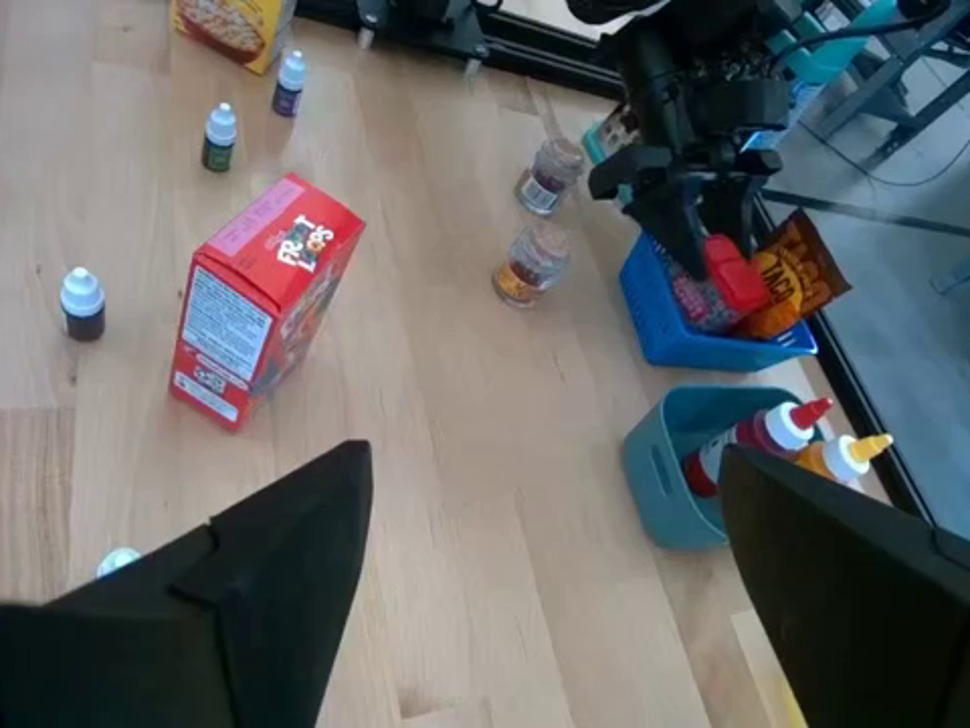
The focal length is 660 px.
Query: Check: the red carton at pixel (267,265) lies to the left of the end effector?
Result: Yes.
Query: What distance along the pointing axis separates the jaws from the red carton? Answer in a sentence.
Result: Along the tool axis, the red carton sits beyond the tool tip by 17.0 centimetres.
